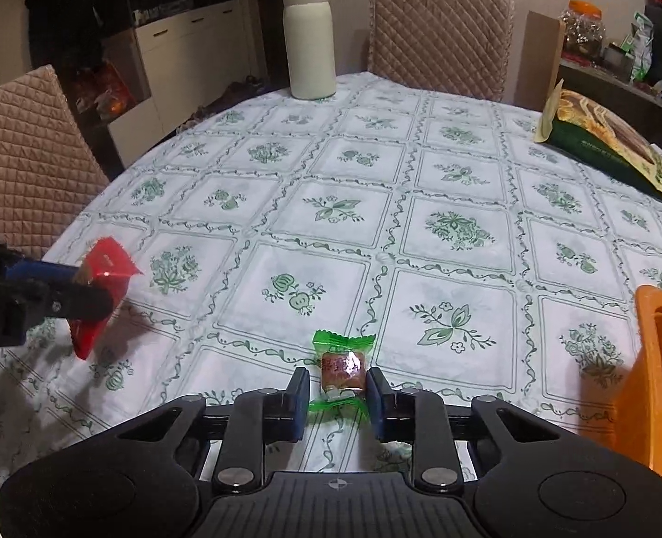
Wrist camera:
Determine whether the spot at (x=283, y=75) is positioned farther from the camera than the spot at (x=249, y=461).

Yes.

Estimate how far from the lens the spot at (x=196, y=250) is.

25.4 cm.

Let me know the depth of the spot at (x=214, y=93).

232.4 cm.

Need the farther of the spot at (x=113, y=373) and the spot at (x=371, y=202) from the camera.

The spot at (x=371, y=202).

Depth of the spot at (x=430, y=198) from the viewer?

28.1 cm.

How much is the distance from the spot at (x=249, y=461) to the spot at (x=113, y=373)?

17.9 cm.

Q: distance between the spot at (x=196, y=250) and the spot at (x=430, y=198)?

19.4 cm.

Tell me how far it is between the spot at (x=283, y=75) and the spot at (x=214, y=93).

74.9 cm.

